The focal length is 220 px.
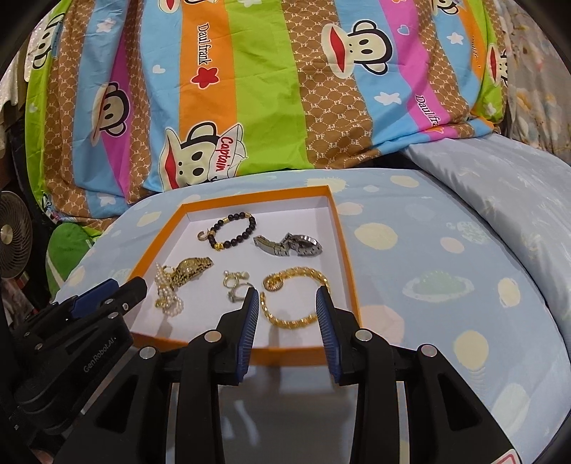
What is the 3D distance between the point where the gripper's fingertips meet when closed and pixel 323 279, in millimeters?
62

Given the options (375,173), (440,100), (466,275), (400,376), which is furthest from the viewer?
(440,100)

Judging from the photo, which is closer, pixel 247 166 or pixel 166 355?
pixel 166 355

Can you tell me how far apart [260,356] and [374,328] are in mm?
83

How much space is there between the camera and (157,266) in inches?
8.00

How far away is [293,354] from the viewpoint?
0.383 feet

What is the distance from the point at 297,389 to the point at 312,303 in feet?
0.232

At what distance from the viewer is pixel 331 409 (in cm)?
10.3

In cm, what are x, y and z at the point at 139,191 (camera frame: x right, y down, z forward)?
(-36.8, -12.1, 45.5)

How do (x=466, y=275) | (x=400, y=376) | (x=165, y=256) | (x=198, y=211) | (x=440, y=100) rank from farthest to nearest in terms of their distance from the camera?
(x=440, y=100) > (x=198, y=211) > (x=165, y=256) > (x=466, y=275) > (x=400, y=376)

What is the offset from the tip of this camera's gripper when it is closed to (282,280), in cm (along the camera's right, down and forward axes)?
(-0.5, -0.1, 6.2)

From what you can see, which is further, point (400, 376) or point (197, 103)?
point (197, 103)

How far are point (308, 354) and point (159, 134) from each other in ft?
1.793

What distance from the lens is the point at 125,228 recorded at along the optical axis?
330 mm

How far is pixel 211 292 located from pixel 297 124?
1.248 feet

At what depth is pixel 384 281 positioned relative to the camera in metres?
0.177

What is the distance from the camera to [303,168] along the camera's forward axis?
1.314ft

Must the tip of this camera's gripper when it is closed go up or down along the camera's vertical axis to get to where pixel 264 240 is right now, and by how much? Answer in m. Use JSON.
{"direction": "up", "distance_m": 0.036}

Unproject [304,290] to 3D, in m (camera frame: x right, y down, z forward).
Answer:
(0.015, 0.042, 0.182)

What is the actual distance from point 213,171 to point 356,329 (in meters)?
0.421

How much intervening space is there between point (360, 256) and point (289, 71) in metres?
0.446

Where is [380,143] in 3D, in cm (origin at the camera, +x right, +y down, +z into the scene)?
(19.4, -20.0, 39.6)

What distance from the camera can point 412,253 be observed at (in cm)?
19.7

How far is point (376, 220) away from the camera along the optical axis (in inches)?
9.77

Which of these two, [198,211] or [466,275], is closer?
[466,275]

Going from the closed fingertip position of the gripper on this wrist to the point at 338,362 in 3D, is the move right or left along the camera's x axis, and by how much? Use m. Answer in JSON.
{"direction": "right", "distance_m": 0.017}

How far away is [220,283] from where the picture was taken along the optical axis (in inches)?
7.94
